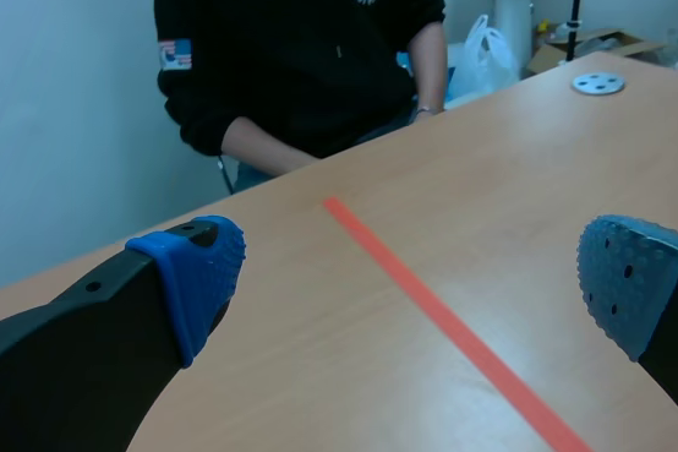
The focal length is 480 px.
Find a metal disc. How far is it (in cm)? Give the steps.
Location: (599, 82)
Edges: (572, 83), (624, 83)
Size in pixels = 624 − 572 = 52 px
Physical size ≈ 7.5 cm
Distance from the camera = focal length × physical size ÷ size in pixels = 480 × 7.5 ÷ 52 = 69.2 cm
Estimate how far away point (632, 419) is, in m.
0.32
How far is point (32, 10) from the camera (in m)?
0.74
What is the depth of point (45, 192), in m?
0.83
